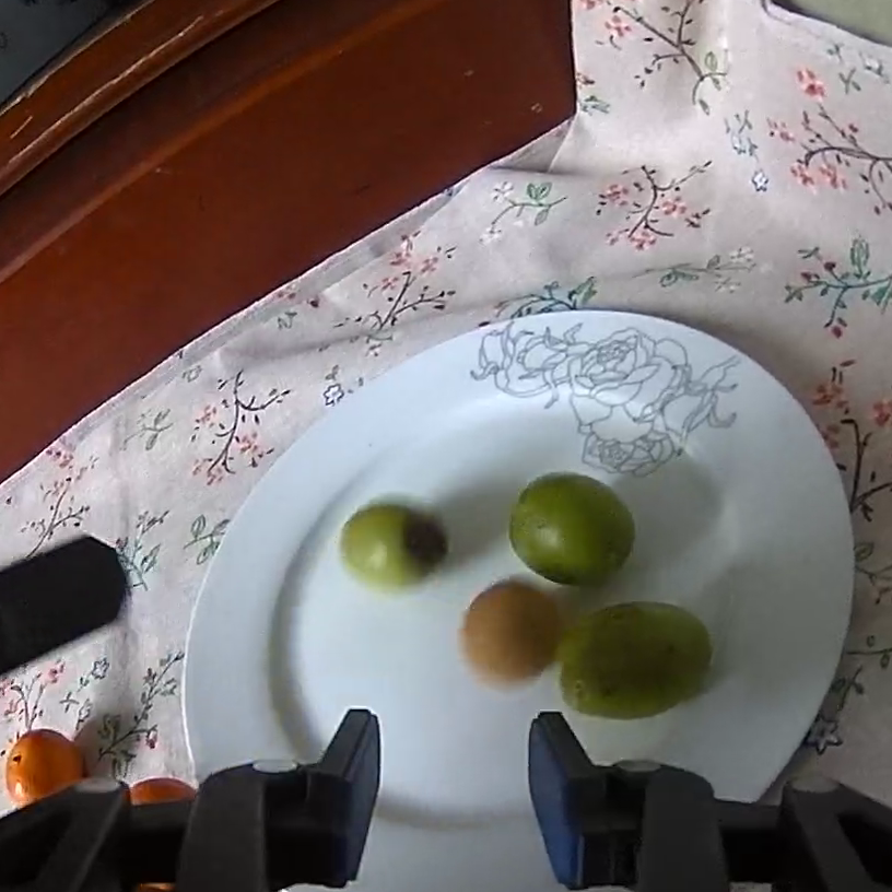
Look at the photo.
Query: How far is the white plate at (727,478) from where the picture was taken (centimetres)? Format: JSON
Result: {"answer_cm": 21.5}
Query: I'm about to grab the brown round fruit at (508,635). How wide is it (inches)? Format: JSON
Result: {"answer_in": 1.0}
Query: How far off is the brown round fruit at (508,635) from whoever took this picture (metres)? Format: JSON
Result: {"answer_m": 0.198}
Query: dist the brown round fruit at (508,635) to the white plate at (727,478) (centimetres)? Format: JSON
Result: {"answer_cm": 7.6}
